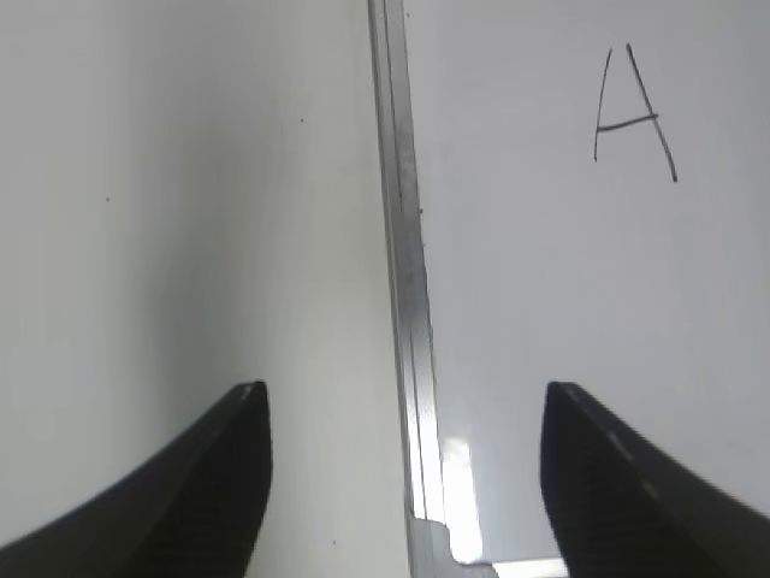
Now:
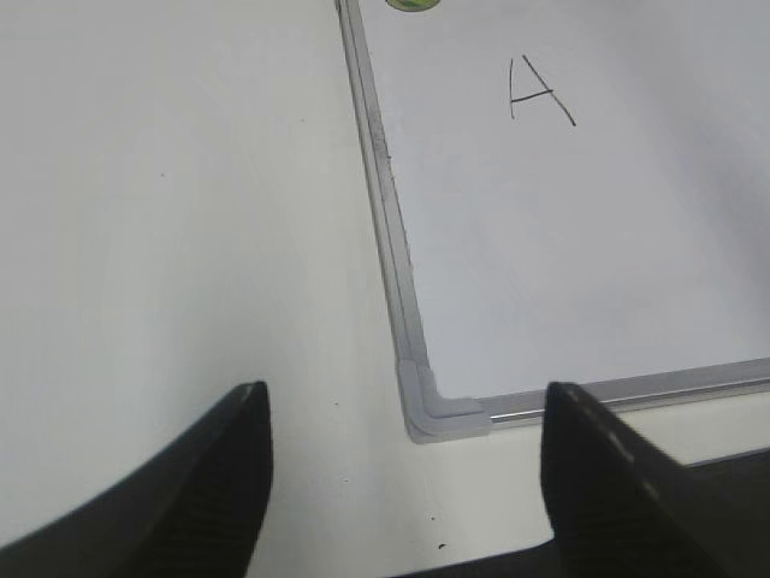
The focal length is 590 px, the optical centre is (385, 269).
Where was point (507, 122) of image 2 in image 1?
[587, 163]
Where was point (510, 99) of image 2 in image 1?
[597, 126]
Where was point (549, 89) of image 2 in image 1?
[653, 113]
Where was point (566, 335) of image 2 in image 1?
hidden
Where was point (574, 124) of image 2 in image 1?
[675, 179]
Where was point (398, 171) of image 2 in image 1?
[432, 235]
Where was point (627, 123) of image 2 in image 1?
[742, 184]
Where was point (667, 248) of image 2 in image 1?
[745, 384]
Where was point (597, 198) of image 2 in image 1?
[678, 302]
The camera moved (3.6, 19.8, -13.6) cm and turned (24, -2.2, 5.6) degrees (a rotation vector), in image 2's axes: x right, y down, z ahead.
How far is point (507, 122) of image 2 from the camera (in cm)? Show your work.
In image 1: (587, 163)
Lens distortion: small
Without the rotation = (587, 163) rotated by (-24, 2.2, -5.6) degrees = (615, 393)
Parallax in y = 393 - 122 = 271 px
Pixels from centre = 393 - 269 = 124 px
Depth = (focal length * move down - pixels from centre * move ahead) / parallax = (590 * 19.8 - 124 * (-13.6)) / 271 = (11682 - (-1686.4)) / 271 = 13368.4 / 271 = 49.3 cm
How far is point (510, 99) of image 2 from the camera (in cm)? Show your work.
In image 1: (597, 126)
Lens distortion: small
Without the rotation = (597, 126) rotated by (-24, 2.2, -5.6) degrees = (616, 355)
Parallax in y = 355 - 99 = 256 px
Pixels from centre = 355 - 269 = 86 px
Depth = (focal length * move down - pixels from centre * move ahead) / parallax = (590 * 19.8 - 86 * (-13.6)) / 256 = (11682 - (-1169.6)) / 256 = 12851.6 / 256 = 50.2 cm
